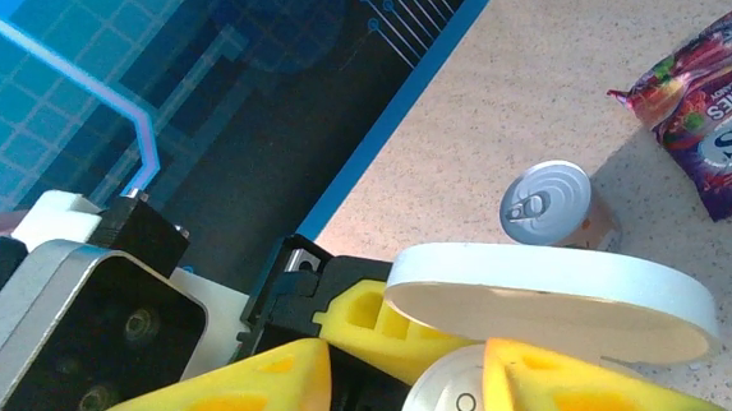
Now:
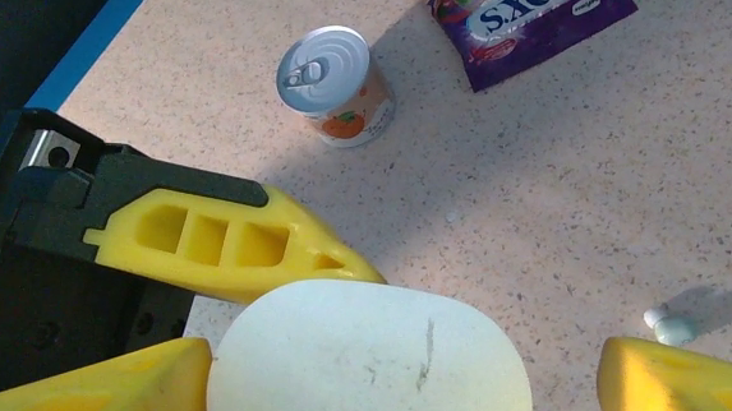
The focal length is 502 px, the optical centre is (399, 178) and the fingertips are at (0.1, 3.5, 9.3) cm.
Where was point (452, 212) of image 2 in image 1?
[697, 359]
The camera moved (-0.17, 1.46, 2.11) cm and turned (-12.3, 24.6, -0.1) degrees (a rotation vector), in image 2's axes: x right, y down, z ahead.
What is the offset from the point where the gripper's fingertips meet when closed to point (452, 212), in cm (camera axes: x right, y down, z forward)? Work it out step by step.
In image 1: (697, 359)
Lens distortion: small, but there's too little parallax to triangulate reliably
Depth ≈ 35.8 cm
Right of the camera = (x − centre x) × depth ÷ focal length = (452 − 399) × 35.8 ÷ 502 = 3.8 cm
Down from the camera = (y − centre y) × depth ÷ focal length = (212 − 178) × 35.8 ÷ 502 = 2.4 cm
From the fingertips = (right, down, depth) − fingertips = (3.8, 2.4, 35.8) − (0.1, 3.5, 9.3) = (3.7, -1.1, 26.5) cm
If I closed now, would that point be between the fingertips? no
